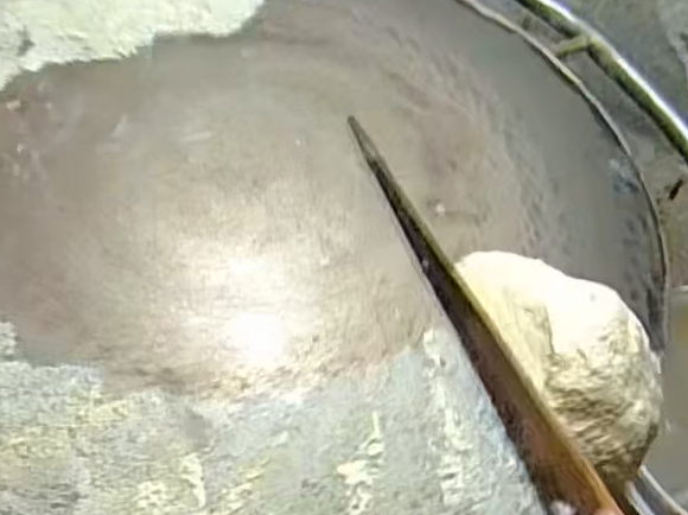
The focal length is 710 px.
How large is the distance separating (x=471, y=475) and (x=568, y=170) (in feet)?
0.905

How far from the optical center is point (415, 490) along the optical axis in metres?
0.413

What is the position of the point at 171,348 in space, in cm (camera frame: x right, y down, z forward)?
(-10.9, 5.7, 44.0)

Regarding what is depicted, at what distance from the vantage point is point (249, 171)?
0.537m

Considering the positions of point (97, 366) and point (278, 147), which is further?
point (278, 147)

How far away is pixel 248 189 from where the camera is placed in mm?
526

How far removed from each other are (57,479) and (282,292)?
0.608 feet

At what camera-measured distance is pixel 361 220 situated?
52.7 centimetres

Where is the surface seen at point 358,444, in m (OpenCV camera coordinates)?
(0.009, 0.112, 0.423)

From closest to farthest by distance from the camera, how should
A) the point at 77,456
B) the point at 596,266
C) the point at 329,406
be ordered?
the point at 77,456
the point at 329,406
the point at 596,266

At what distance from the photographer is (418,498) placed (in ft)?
1.346

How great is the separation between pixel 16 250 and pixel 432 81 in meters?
0.369

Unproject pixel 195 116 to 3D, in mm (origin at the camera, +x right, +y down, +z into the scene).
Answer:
(-117, -109, 560)

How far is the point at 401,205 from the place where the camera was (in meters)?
0.530

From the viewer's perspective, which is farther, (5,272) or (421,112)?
(421,112)

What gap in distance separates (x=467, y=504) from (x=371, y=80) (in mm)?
360

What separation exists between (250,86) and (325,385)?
0.271 meters

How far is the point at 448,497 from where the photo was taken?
0.414 m

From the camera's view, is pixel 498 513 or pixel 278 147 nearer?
pixel 498 513

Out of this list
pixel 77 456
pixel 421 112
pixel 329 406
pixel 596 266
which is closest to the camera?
pixel 77 456

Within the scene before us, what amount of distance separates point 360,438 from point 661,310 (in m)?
0.242

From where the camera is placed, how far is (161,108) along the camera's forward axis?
0.561m

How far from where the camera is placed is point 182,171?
528mm
